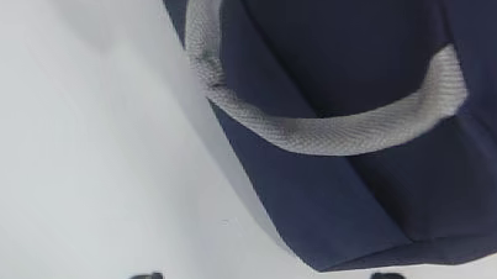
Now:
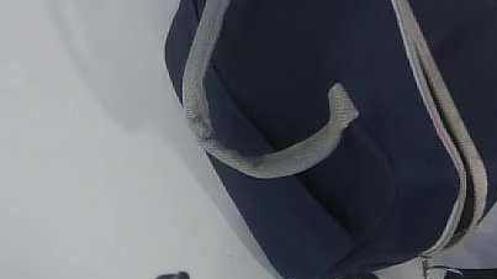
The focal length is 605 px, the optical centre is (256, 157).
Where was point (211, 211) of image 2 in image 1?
[205, 163]
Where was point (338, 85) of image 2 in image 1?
[448, 50]
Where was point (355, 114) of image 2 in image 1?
[464, 96]
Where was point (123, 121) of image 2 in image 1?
[92, 37]
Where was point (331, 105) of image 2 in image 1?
[431, 77]
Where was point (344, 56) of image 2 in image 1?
[460, 1]
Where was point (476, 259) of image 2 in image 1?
out of view
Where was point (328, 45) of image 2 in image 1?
out of view
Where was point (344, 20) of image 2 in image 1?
out of view
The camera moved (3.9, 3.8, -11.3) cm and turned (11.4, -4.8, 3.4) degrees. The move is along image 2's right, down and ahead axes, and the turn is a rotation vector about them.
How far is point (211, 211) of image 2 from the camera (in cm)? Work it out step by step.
In image 1: (205, 163)
Lens distortion: small
Without the rotation = (205, 163) rotated by (-11.4, 4.8, -3.4) degrees = (259, 287)
Disparity in y = 287 - 211 = 76 px
Pixels from centre = 287 - 157 = 130 px
Depth = (focal length * move down - pixels from centre * move ahead) / disparity = (605 * 3.8 - 130 * (-11.3)) / 76 = (2299 - (-1469)) / 76 = 3768 / 76 = 49.6 cm
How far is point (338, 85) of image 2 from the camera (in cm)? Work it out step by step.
In image 1: (448, 50)
Lens distortion: small
Without the rotation = (448, 50) rotated by (-11.4, 4.8, -3.4) degrees = (498, 157)
Disparity in x = 498 - 338 = 160 px
Pixels from centre = 498 - 256 = 242 px
Depth = (focal length * move right - pixels from centre * move ahead) / disparity = (605 * 3.9 - 242 * (-11.3)) / 160 = (2359.5 - (-2734.6)) / 160 = 5094.1 / 160 = 31.8 cm
